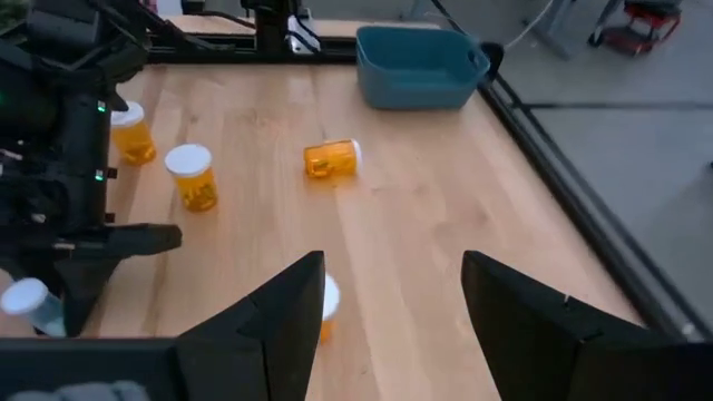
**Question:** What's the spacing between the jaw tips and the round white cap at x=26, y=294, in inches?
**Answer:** 12.2

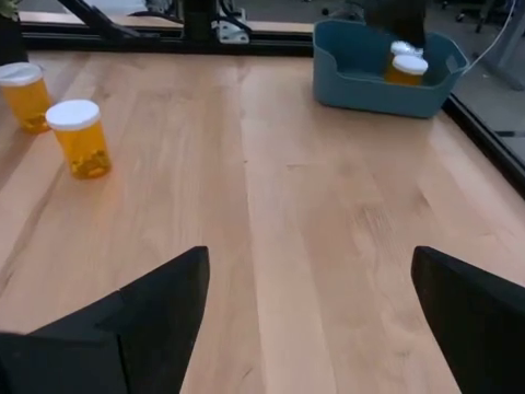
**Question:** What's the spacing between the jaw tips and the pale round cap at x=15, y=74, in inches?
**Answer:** 16.1

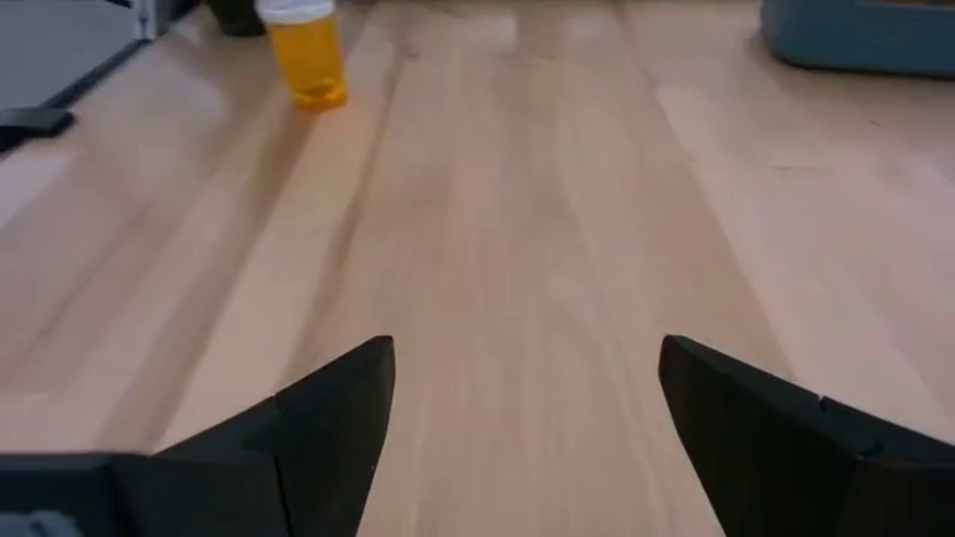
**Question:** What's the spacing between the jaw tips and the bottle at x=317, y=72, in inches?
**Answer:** 11.0

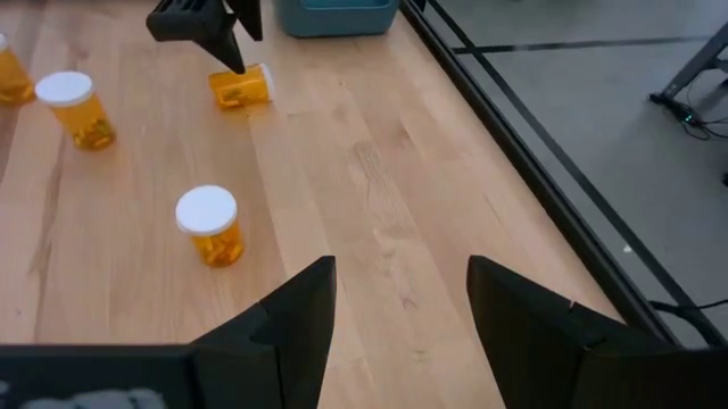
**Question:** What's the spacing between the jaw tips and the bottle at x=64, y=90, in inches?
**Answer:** 15.2

